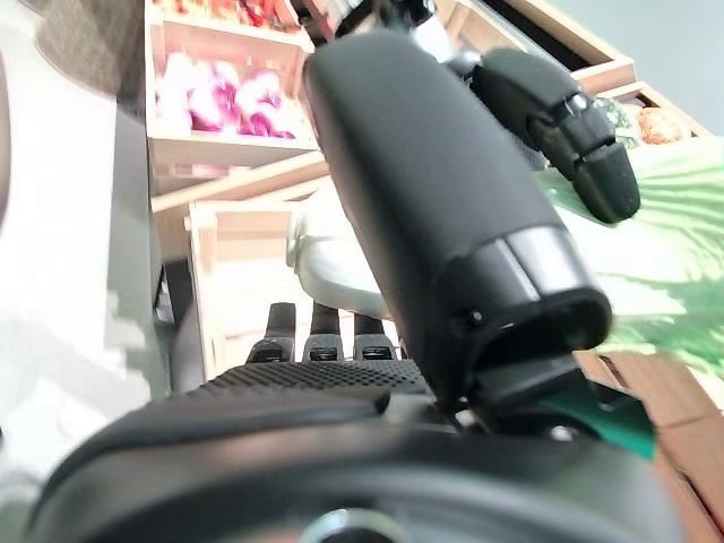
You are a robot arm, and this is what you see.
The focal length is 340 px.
Q1. Given pixel (708, 213) and pixel (210, 359), return the one farther from the camera. Tell me briefly.
A1. Of the pair pixel (708, 213) and pixel (210, 359), the one farther out is pixel (210, 359).

Q2. What's the length of the vector from pixel (210, 359) to pixel (708, 213), in centimeters? Tell me briefly.
A2. The real-world distance between pixel (210, 359) and pixel (708, 213) is approximately 42cm.

Q3. What distance is pixel (680, 181) from the camera at, in centimeters? Tell me briefly.
A3. Pixel (680, 181) appears at a camera distance of 17cm.

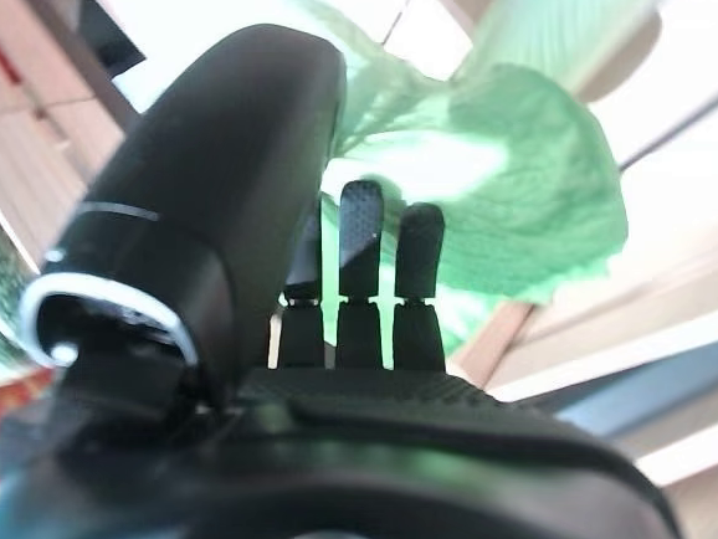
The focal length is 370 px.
Q4. Given pixel (501, 322) and pixel (97, 407), return the one farther from the camera. Tell me briefly.
A4. Of the pair pixel (501, 322) and pixel (97, 407), the one farther out is pixel (501, 322).

Q5. What's the length of the vector from pixel (370, 22) to pixel (619, 135), in centimeters? Tell me briefly.
A5. The real-world distance between pixel (370, 22) and pixel (619, 135) is approximately 23cm.

Q6. What distance is pixel (624, 97) from the camera at, in centimeters? Tell me briefly.
A6. Pixel (624, 97) appears at a camera distance of 27cm.

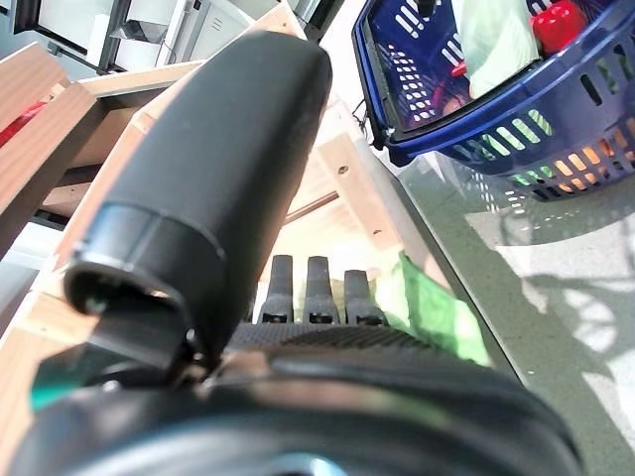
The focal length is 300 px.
Q7. Given pixel (67, 48) and pixel (503, 246), return the one farther from the camera. Tell me briefly.
A7. Of the pair pixel (67, 48) and pixel (503, 246), the one farther out is pixel (67, 48).

Q8. What's the length of the vector from pixel (503, 246) to pixel (580, 66), in centimeters? Tell me briefly.
A8. The real-world distance between pixel (503, 246) and pixel (580, 66) is approximately 34cm.

Q9. What distance is pixel (580, 66) from the camera at, in centimeters? Tell me briefly.
A9. Pixel (580, 66) appears at a camera distance of 23cm.

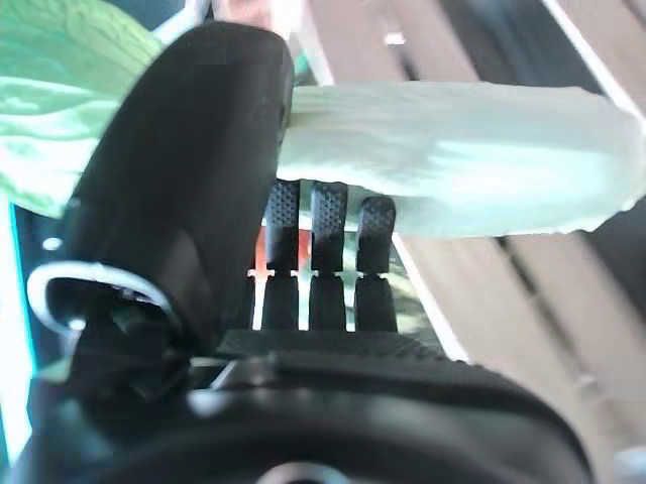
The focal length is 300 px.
Q10. What distance is pixel (373, 219) from the camera at, in centimeters? Tell me briefly.
A10. Pixel (373, 219) appears at a camera distance of 13cm.

